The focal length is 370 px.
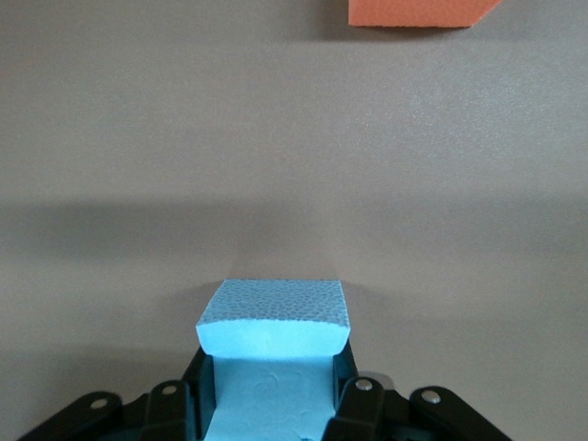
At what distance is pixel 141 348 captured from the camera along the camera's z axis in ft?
0.660

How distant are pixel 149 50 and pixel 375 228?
0.142 m

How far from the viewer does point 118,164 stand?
0.187 m

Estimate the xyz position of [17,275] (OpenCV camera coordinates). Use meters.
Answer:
(-0.147, 0.029, 0.197)

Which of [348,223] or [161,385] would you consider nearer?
[161,385]

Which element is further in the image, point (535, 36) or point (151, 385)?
point (151, 385)

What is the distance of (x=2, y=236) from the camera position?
0.635 ft

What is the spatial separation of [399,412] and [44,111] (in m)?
0.206

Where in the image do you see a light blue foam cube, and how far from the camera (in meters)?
[271, 323], 0.131 meters

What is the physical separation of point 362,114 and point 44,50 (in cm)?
15.9

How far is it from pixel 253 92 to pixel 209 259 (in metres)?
0.087

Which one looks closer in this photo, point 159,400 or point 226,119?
point 159,400

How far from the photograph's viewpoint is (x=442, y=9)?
15.4 cm

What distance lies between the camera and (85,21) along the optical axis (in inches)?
7.01

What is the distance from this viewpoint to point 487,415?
0.202 metres

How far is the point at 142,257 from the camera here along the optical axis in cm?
19.4

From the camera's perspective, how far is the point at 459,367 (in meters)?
0.199

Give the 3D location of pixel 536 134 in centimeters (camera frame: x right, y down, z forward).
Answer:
(12.1, -4.3, 18.0)
